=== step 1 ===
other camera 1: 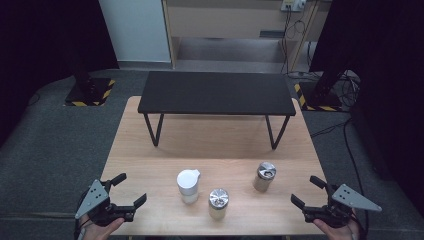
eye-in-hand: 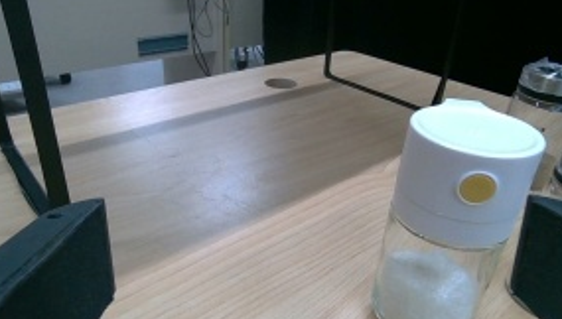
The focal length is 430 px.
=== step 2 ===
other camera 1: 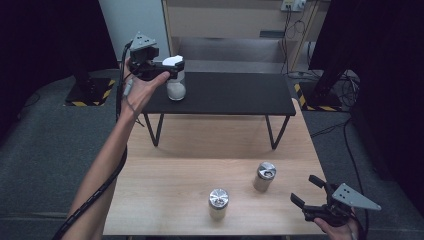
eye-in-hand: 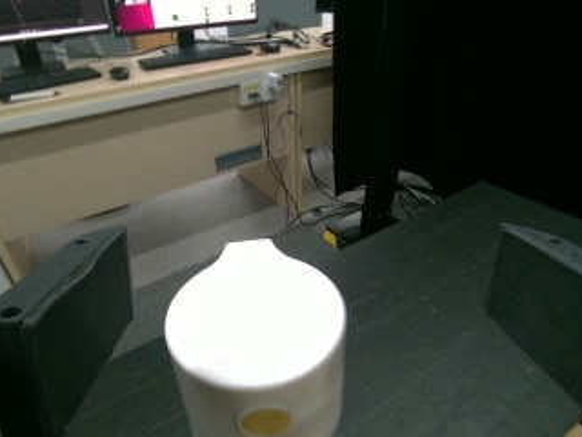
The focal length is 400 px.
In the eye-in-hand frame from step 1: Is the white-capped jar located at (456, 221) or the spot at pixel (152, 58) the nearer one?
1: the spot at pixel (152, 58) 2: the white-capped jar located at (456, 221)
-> 2
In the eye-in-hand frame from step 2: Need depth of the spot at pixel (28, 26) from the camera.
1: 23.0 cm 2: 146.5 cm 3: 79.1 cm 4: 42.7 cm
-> 2
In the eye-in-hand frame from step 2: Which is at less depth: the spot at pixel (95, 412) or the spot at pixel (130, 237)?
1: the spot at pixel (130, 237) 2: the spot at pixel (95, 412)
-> 2
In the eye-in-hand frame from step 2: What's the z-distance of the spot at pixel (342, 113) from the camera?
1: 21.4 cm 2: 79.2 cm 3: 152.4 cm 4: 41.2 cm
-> 3
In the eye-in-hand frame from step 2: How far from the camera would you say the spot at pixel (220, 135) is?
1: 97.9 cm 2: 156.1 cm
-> 2
